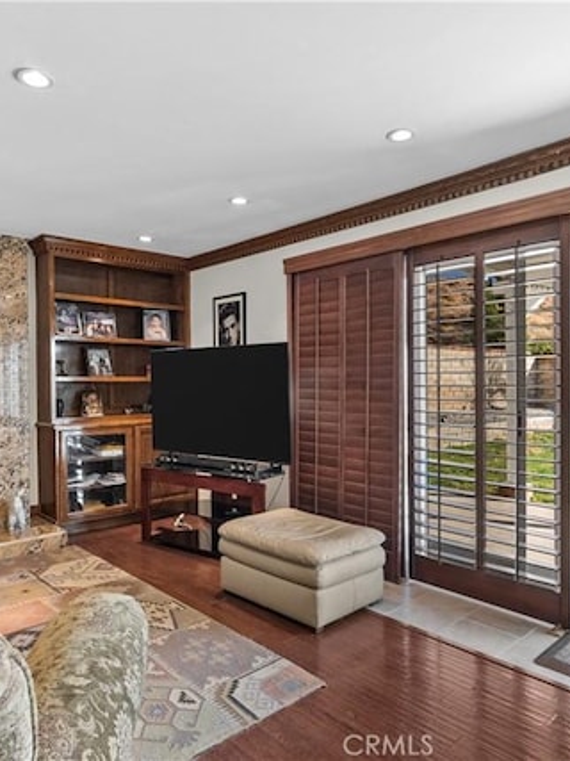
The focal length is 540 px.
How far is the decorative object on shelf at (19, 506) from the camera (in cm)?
427.7
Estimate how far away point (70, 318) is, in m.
4.738
